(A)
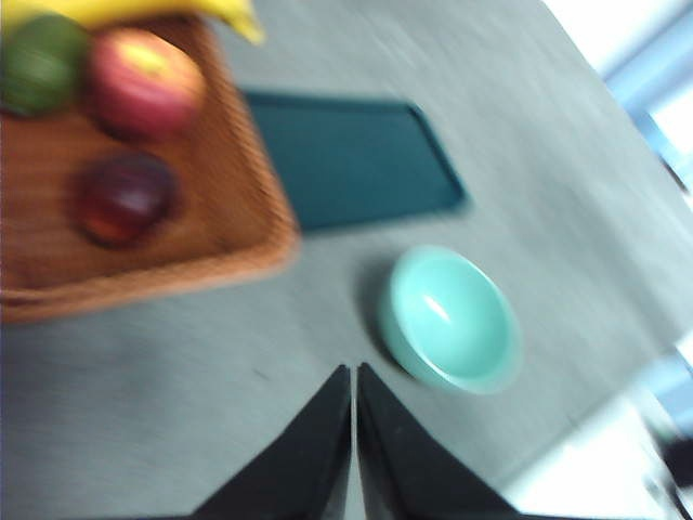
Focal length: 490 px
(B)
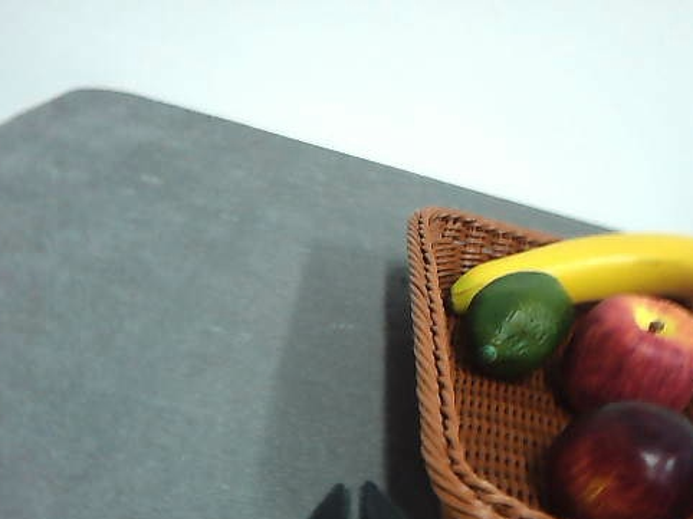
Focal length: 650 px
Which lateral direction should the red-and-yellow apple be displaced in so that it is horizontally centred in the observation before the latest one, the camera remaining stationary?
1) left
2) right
2) right
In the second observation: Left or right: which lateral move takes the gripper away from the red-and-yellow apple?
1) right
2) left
2) left
